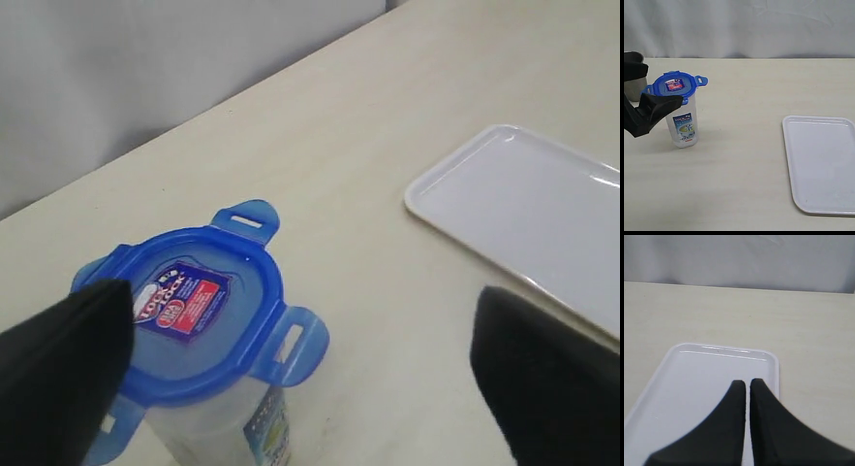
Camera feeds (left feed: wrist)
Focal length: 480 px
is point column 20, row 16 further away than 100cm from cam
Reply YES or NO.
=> NO.
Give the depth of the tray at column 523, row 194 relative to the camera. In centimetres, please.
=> About 47.0cm.
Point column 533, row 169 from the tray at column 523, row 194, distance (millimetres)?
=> About 42mm.
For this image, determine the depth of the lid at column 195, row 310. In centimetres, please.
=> About 19.6cm.
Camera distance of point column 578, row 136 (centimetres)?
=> About 53.0cm.
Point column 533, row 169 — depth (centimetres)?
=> About 49.5cm.
